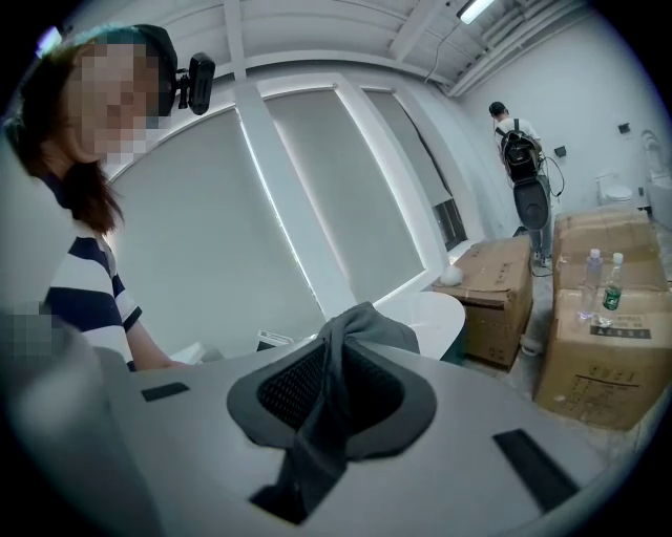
(1) I'm checking: the point at (342,229) further than 2700 mm from the camera?
Solution: No.
(2) Where along the depth axis is the point at (395,286), counting from the camera? Measure in mm.
Solution: Roughly 1275 mm.
(3) Tell me: the point at (391,152) or the point at (456,342), which is nearer the camera?
Solution: The point at (456,342).
(4) How far would I have to move to get from the point at (395,286) to the point at (437,319) in a straight line? Measure in mm.
Solution: Roughly 507 mm.
(5) What's the camera's distance to the point at (313,128)? Measure in mm.
Solution: Roughly 1107 mm.
(6) For the log: distance between the point at (342,229) and the point at (313,128)? Measure in mm.
Solution: Roughly 940 mm.
(7) between the point at (395,145) and the point at (437,319) which is further from camera
Solution: The point at (395,145).
